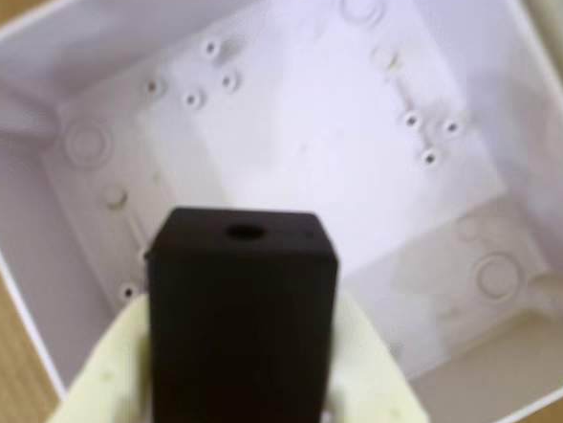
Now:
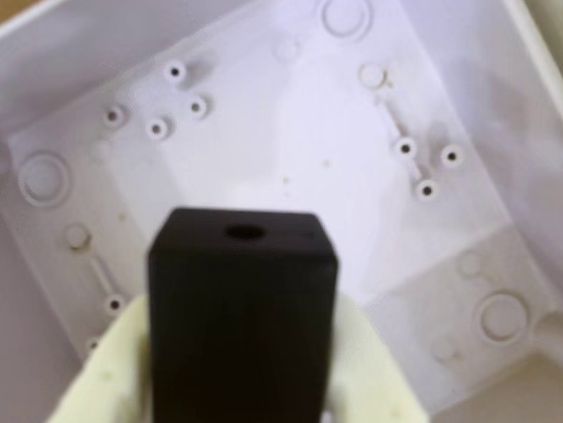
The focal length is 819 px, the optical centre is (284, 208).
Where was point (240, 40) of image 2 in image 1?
[267, 24]
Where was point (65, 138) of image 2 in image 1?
[109, 106]
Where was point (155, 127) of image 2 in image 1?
[190, 98]
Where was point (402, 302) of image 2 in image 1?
[406, 261]
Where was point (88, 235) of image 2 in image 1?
[124, 195]
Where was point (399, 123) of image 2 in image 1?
[406, 99]
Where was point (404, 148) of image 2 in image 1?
[410, 121]
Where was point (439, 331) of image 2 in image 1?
[439, 288]
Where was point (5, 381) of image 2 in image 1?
[49, 301]
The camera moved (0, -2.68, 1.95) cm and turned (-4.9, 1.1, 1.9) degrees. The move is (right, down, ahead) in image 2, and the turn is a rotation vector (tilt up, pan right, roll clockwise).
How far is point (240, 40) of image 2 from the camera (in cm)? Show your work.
In image 1: (267, 24)
Lens distortion: small
With the camera's turn undone = (267, 24) rotated by (4.9, -1.1, -1.9) degrees = (243, -50)
Shift in y = -50 - 40 = -90 px
Pixels from centre = -50 - 208 = -258 px
Depth = (focal length * move down - pixels from centre * move ahead) / shift = (819 * (-2.68) - (-258) * 1.95) / (-90) = (-2194.92 - (-503.1)) / (-90) = -1691.82 / (-90) = 18.8 cm
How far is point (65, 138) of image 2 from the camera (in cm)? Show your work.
In image 1: (109, 106)
Lens distortion: small
With the camera's turn undone = (109, 106) rotated by (4.9, -1.1, -1.9) degrees = (85, 40)
Shift in y = 40 - 138 = -98 px
Pixels from centre = 40 - 208 = -168 px
Depth = (focal length * move down - pixels from centre * move ahead) / shift = (819 * (-2.68) - (-168) * 1.95) / (-98) = (-2194.92 - (-327.6)) / (-98) = -1867.32 / (-98) = 19.1 cm
